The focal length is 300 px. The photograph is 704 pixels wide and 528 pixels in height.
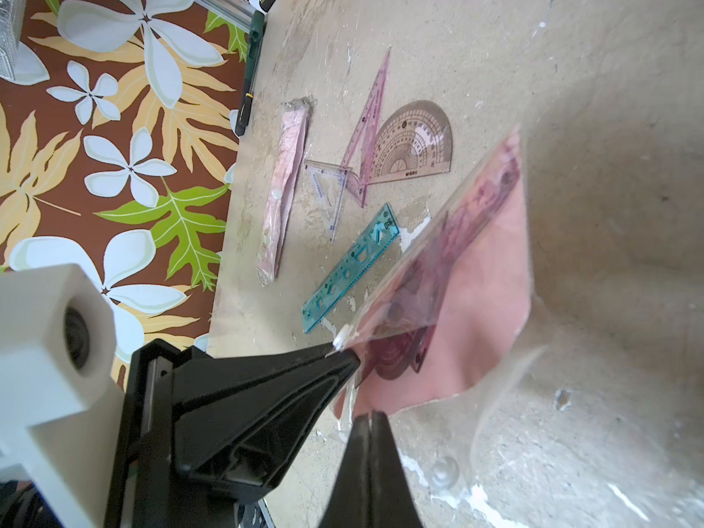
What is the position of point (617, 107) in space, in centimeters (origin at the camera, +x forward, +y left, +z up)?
(12.3, -11.6, 6.3)

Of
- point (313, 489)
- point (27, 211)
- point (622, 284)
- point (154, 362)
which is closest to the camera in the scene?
point (622, 284)

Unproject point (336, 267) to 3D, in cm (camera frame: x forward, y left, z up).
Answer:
(28.8, 1.4, -0.3)

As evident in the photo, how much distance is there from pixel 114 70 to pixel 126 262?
1.116 ft

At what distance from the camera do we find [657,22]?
0.377 feet

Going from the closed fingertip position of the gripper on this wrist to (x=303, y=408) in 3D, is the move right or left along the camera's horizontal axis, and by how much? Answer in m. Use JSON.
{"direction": "left", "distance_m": 0.030}

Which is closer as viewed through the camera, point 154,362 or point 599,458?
point 599,458

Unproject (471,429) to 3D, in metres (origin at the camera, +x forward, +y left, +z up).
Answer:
(0.160, -0.066, -0.085)

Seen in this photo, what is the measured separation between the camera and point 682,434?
0.098 meters

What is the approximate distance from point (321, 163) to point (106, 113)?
517 millimetres

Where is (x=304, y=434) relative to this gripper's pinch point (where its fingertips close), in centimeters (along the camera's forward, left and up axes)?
(6.4, 3.0, -3.4)

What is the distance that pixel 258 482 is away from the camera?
5.61 inches

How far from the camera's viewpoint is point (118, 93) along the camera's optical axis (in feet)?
1.926

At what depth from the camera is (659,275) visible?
4.19 inches

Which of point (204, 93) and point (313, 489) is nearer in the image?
point (313, 489)

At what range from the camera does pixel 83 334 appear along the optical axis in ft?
0.312

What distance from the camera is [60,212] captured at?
0.563 m

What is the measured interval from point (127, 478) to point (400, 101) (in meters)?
0.266

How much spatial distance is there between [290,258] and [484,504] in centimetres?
29.5

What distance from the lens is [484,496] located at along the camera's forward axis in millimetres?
150

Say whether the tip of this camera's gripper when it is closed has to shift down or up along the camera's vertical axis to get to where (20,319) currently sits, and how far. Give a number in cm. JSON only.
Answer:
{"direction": "up", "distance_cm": 3.7}

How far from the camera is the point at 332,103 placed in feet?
1.096

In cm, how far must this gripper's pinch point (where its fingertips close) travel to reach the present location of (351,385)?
6.4

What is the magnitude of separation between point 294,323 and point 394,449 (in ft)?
0.921

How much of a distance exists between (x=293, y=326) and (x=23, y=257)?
21.44 inches

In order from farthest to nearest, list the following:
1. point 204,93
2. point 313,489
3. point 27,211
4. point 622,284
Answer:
point 204,93 > point 27,211 > point 313,489 > point 622,284
